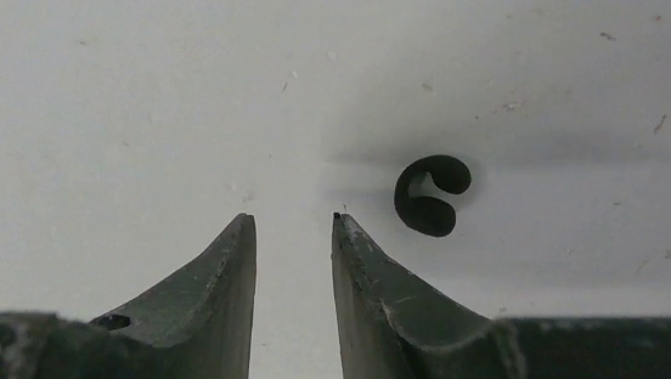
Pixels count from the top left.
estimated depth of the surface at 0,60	152 millimeters.
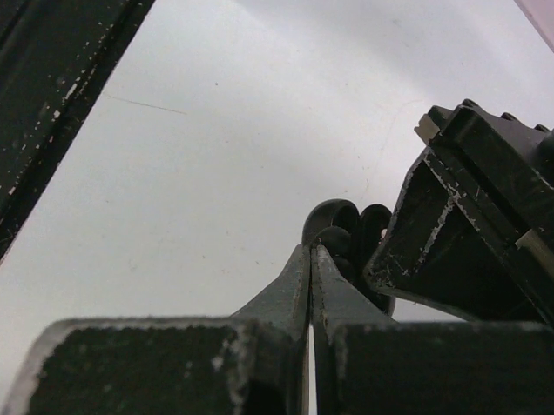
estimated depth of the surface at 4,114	335 millimeters.
